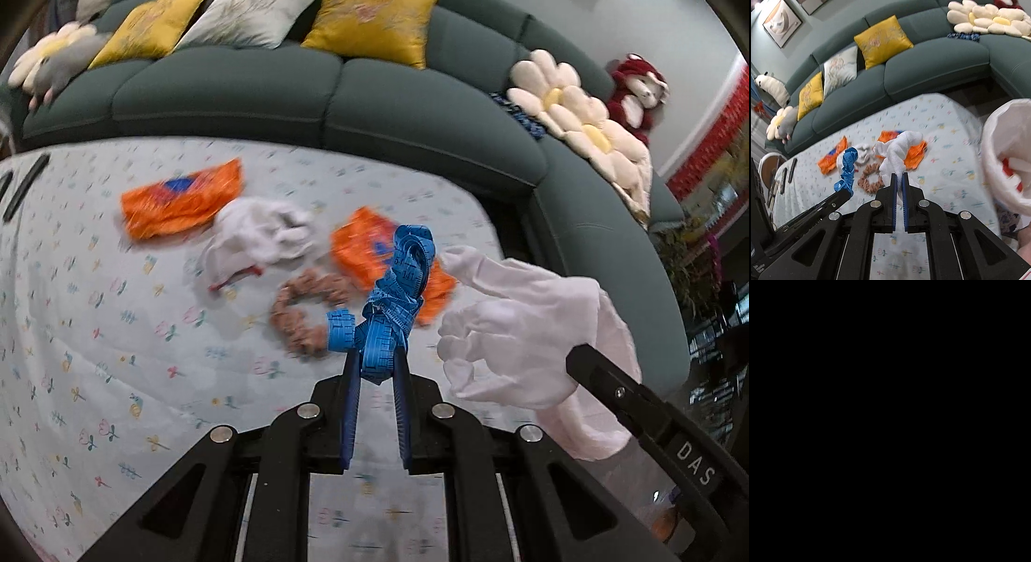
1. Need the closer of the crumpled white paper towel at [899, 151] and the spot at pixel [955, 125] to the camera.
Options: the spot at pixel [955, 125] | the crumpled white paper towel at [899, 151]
the crumpled white paper towel at [899, 151]
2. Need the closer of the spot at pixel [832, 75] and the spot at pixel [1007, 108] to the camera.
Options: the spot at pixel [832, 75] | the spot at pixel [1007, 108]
the spot at pixel [1007, 108]
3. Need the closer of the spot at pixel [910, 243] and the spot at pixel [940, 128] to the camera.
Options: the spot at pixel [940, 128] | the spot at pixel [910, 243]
the spot at pixel [910, 243]
